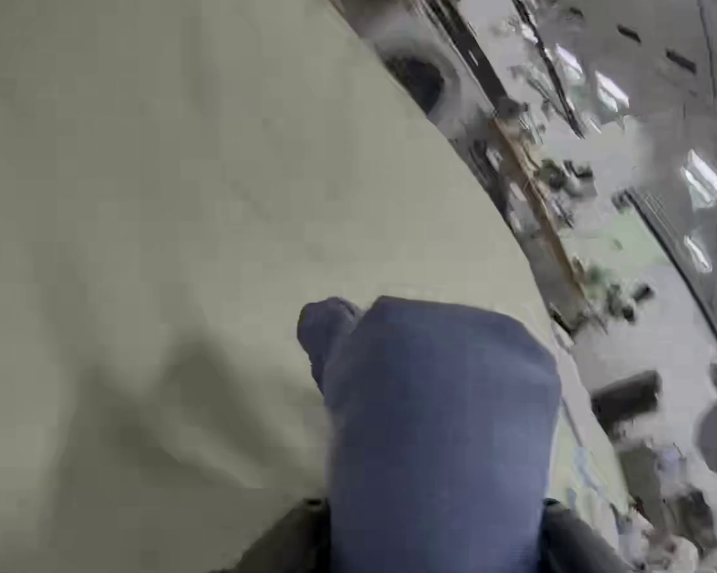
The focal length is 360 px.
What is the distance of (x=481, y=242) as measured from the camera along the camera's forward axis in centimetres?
82.2

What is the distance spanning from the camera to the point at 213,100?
25.9 centimetres

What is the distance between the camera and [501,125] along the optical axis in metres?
1.541

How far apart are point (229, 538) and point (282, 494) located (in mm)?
40

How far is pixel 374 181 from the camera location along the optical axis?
450mm

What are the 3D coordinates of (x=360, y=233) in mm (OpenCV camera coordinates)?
(1, -53, 365)

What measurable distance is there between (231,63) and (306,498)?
14.02 inches

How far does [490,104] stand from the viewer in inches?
54.89

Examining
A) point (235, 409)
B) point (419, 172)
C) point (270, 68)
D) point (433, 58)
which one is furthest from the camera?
point (433, 58)

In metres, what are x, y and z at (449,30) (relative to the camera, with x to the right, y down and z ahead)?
(0.303, -1.014, 1.185)

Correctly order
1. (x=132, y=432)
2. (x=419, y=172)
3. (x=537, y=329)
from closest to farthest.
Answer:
(x=132, y=432)
(x=419, y=172)
(x=537, y=329)

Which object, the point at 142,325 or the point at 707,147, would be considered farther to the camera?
the point at 707,147

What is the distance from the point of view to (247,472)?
16.2cm

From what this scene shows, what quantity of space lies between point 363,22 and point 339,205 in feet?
4.618

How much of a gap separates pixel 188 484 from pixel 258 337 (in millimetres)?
94

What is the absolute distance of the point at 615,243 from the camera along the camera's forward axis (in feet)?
15.717

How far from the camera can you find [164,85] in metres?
0.218

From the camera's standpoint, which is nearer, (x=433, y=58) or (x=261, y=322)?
(x=261, y=322)

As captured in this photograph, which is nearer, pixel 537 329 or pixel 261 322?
pixel 261 322

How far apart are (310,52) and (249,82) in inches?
8.59

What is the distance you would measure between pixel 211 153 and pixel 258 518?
0.746ft

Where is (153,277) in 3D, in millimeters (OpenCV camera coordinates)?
(-106, -7, 172)

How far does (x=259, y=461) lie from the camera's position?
0.170 metres
